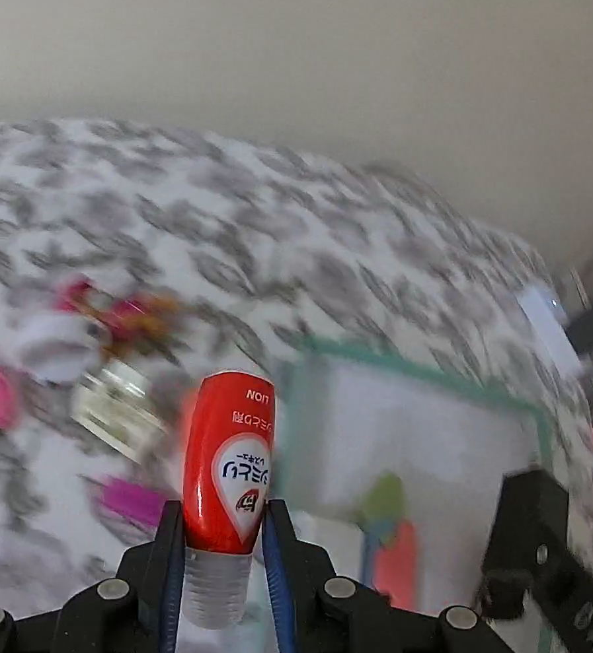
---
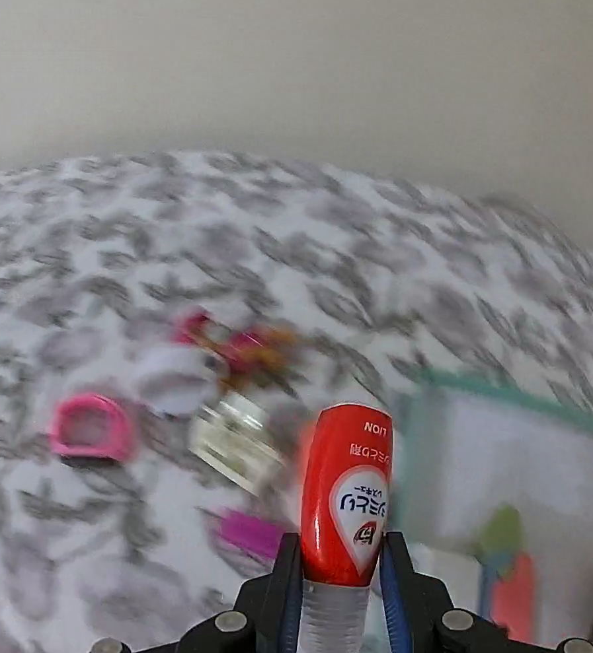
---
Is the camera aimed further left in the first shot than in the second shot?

no

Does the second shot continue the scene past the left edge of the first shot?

yes

